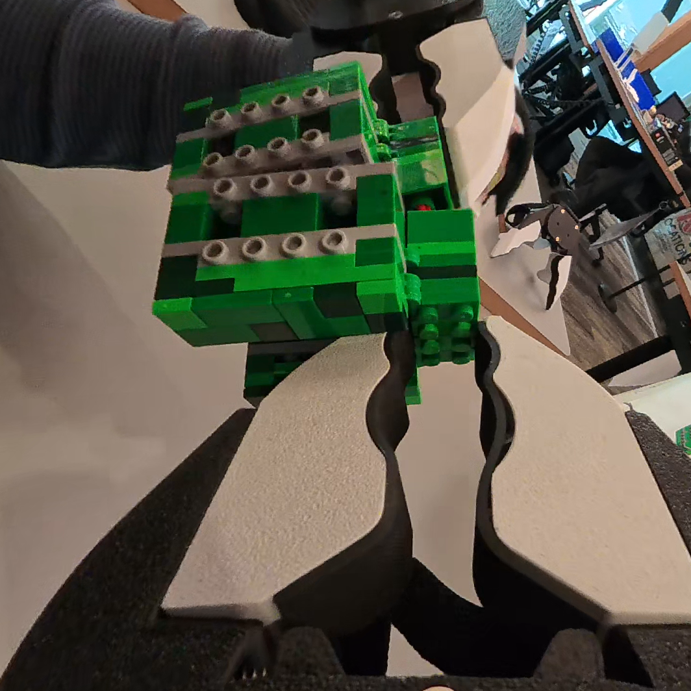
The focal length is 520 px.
Camera-wise, the spot at pixel column 351, row 79 or the spot at pixel column 640, row 199, which is closer?
the spot at pixel column 351, row 79
I need to know which of the spot at pixel column 178, row 538 and the spot at pixel column 308, row 215 is farther from the camera.
the spot at pixel column 308, row 215
What is the depth value of the spot at pixel column 593, row 546?
64 mm
Need depth of the spot at pixel column 647, row 643 from the camera.
53 mm
What is the distance between the camera and the spot at pixel column 363, row 291?
102 mm
